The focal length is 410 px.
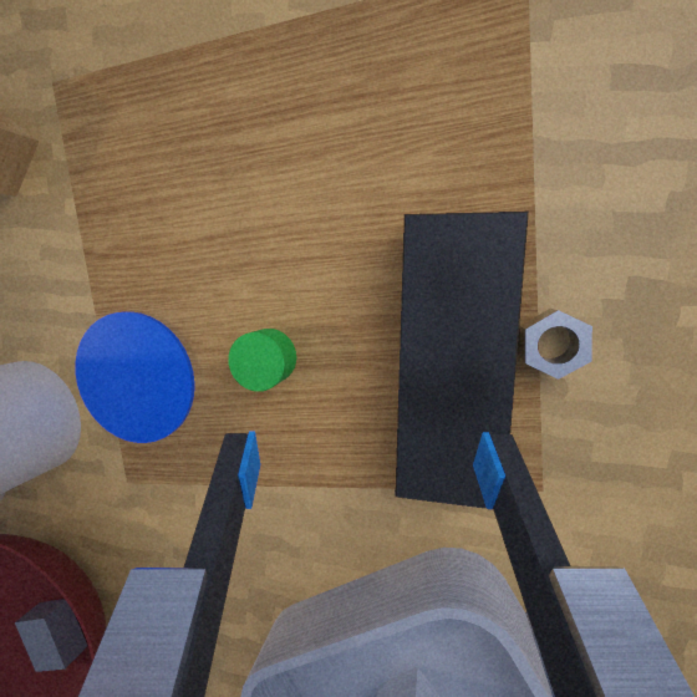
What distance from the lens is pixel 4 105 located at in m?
0.286

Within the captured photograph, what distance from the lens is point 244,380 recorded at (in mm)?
253

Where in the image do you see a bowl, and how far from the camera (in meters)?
[28, 595], 0.357 meters

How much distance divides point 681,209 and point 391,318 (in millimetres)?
158

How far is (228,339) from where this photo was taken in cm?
27.7

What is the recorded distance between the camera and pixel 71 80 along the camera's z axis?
0.272 metres

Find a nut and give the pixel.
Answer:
(573, 352)

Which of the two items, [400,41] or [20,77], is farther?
[20,77]

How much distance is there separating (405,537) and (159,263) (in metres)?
0.248

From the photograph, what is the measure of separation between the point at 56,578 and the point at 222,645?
0.436ft

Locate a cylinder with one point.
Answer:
(261, 359)

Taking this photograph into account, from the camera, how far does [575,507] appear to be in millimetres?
245

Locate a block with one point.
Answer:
[456, 347]

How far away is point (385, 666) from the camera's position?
0.289 meters

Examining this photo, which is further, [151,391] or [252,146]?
[151,391]

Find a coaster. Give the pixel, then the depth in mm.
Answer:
(135, 376), 294 mm

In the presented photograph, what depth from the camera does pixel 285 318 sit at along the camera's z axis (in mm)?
266

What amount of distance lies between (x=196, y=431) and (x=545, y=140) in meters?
0.285

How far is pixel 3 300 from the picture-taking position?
0.315m

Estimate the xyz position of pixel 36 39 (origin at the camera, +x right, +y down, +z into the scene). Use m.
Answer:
(-0.208, -0.206, 0.273)

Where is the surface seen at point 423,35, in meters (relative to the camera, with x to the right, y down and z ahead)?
(0.041, -0.169, 0.221)

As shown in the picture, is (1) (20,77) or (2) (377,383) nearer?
(2) (377,383)
